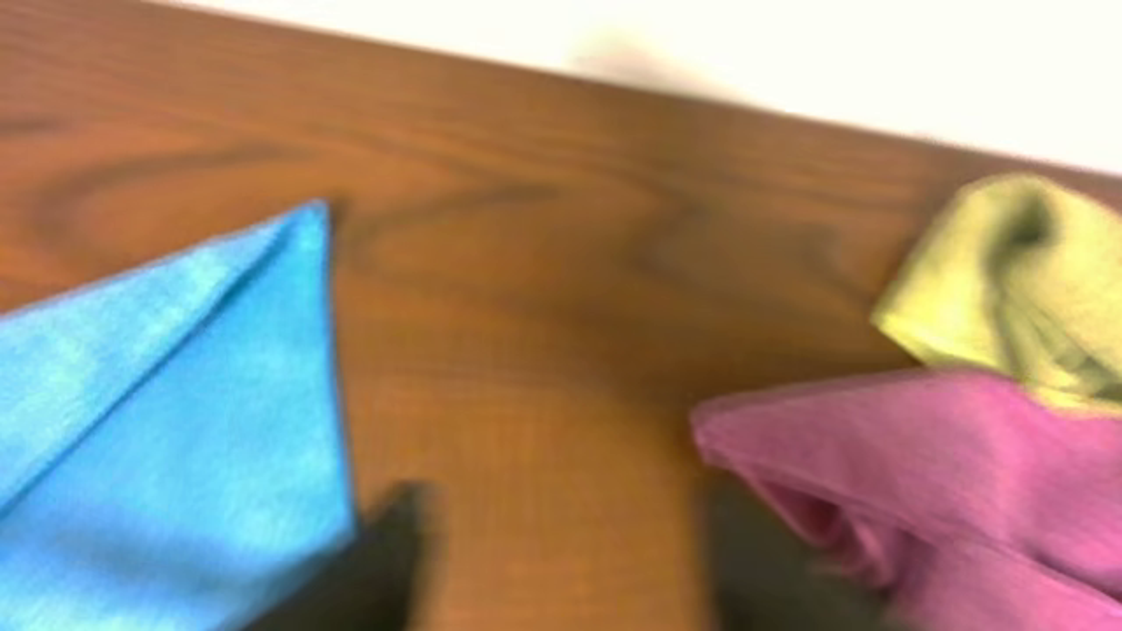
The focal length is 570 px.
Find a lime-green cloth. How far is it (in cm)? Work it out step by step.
Position in the image: (1003, 297)
Edges: (994, 370), (1058, 186)
Apparent size = sqrt((1058 - 994)^2 + (370 - 186)^2) = 195 px
True size ≈ 9.0 cm
Distance from the camera = focal length * true size / apparent size = 570 * 9.0 / 195 = 26.3 cm
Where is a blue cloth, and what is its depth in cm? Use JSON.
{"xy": [177, 510], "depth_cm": 20.3}
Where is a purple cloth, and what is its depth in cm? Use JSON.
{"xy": [930, 475], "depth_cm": 23.5}
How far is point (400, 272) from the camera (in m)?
0.245
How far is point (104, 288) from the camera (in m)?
0.213
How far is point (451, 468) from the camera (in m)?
0.229
